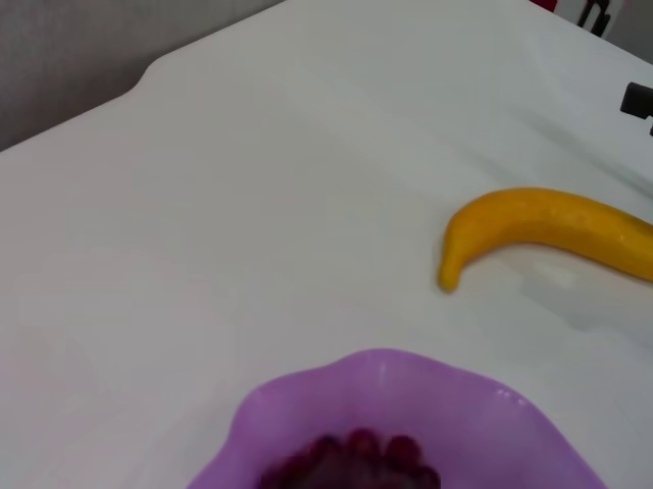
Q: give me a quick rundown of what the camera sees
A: A white tabletop with a yellow banana on the right, cut off by the image edge. At the bottom is a purple wavy-rimmed bowl holding dark red round fruit that look like grapes. A grey surface shows at the top left, and a small black part pokes in at the right edge.
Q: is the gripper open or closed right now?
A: Can't tell from this view
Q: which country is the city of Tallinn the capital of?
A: Estonia
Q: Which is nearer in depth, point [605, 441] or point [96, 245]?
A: Point [605, 441].
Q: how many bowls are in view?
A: There is one bowl in view.
